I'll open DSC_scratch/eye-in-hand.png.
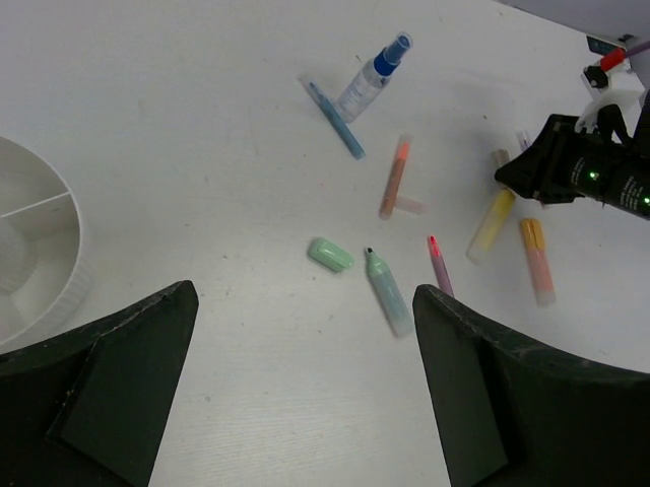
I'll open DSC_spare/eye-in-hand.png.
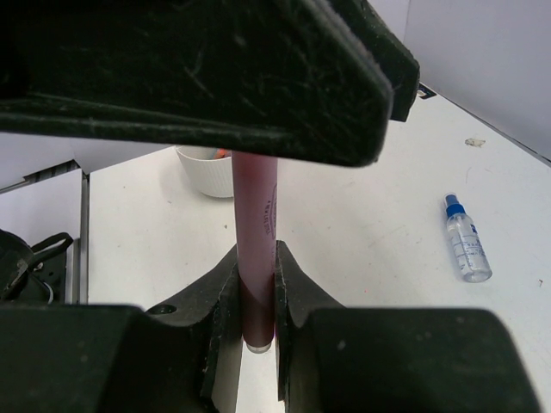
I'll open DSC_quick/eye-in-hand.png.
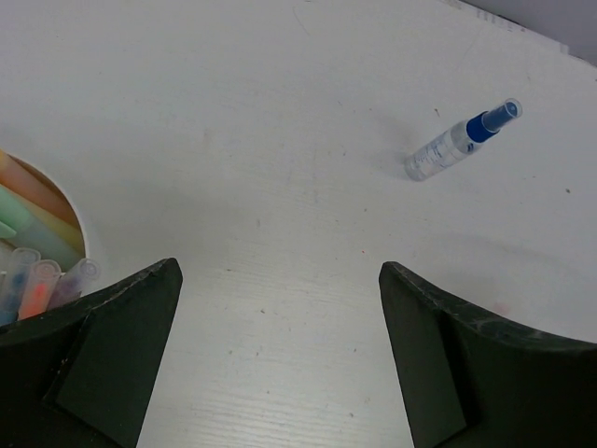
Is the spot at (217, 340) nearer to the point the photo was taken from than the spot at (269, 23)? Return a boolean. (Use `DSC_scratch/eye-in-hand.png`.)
true
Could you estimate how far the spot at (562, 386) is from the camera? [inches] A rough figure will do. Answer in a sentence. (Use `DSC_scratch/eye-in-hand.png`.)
From the lens, the spot at (562, 386) is about 2 inches away.
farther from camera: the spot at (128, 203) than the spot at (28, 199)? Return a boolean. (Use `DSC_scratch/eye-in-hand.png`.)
true
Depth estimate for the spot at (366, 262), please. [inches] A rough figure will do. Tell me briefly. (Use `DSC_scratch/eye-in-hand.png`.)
The depth of the spot at (366, 262) is 18 inches.
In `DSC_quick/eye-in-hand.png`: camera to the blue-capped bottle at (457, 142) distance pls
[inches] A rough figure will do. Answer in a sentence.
From the lens, the blue-capped bottle at (457, 142) is about 13 inches away.
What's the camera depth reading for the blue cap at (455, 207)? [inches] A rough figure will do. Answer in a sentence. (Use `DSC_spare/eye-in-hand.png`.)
The camera sees the blue cap at (455, 207) at a depth of 18 inches.
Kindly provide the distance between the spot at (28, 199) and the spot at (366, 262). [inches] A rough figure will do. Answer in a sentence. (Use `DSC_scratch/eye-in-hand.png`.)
The distance separating the spot at (28, 199) and the spot at (366, 262) is roughly 12 inches.
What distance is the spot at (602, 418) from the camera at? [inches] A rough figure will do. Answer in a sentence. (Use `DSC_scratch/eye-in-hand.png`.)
In camera coordinates, the spot at (602, 418) has a depth of 2 inches.
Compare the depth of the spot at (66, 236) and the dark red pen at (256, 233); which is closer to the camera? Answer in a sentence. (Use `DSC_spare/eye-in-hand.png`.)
Comparing the spot at (66, 236) and the dark red pen at (256, 233), the smaller distance from the camera belongs to the dark red pen at (256, 233).
